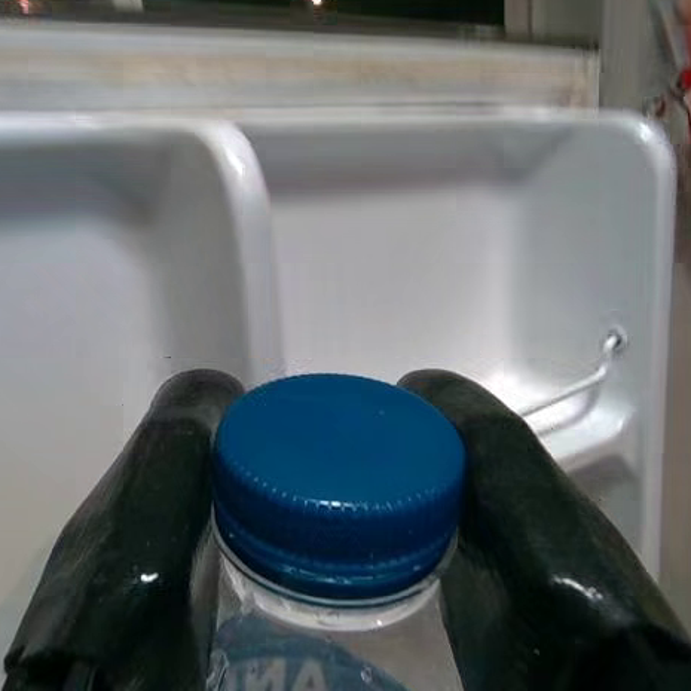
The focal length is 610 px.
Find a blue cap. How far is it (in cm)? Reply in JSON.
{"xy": [341, 468], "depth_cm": 6.6}
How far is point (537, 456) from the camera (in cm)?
7.1
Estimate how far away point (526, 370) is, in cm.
29.7
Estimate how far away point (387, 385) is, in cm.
8.3
